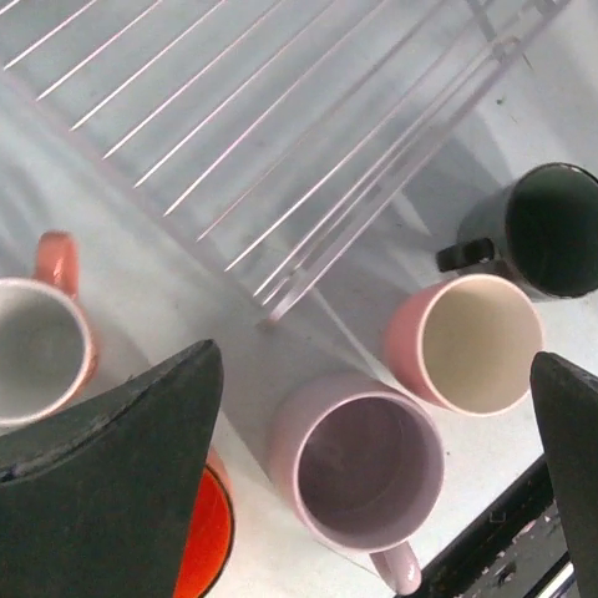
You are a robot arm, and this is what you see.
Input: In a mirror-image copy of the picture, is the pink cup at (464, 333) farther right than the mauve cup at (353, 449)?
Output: No.
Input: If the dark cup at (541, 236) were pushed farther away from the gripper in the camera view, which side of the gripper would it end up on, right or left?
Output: Right.
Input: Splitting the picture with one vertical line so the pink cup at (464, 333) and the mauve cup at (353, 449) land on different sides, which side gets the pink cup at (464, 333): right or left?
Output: Right.
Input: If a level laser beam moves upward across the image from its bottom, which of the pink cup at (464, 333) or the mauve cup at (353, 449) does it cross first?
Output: The mauve cup.
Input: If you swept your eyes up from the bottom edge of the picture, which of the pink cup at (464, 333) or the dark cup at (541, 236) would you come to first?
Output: The pink cup.
